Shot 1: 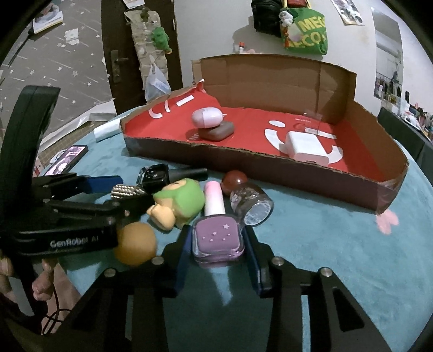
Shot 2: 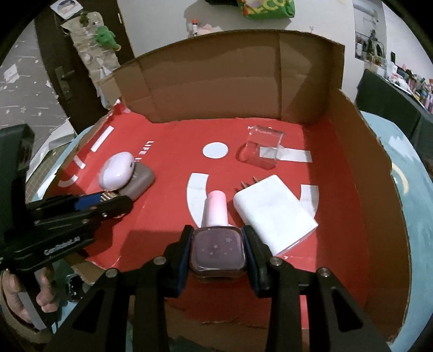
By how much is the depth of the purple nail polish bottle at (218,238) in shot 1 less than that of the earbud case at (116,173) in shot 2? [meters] 0.048m
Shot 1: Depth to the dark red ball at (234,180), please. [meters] 0.145m
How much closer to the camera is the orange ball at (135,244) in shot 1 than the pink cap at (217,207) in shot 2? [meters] 0.034m
